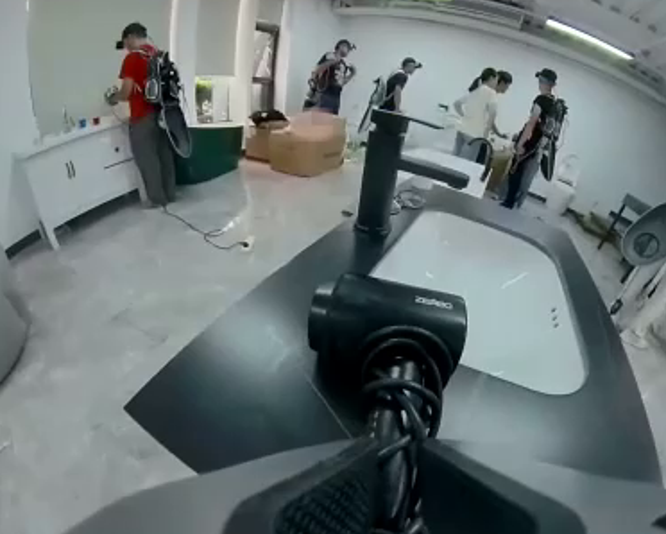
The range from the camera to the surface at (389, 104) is 3.116 m.
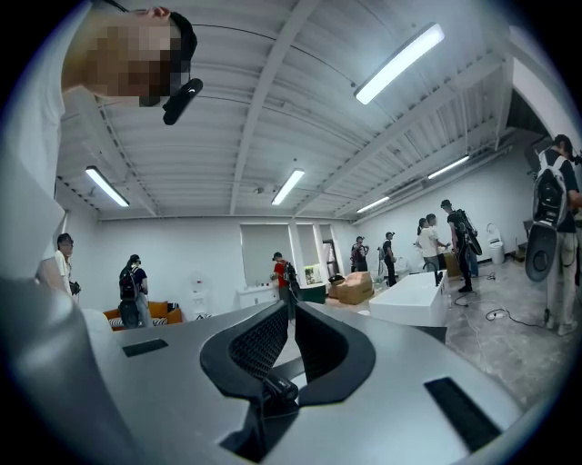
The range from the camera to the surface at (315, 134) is 1.699 m.
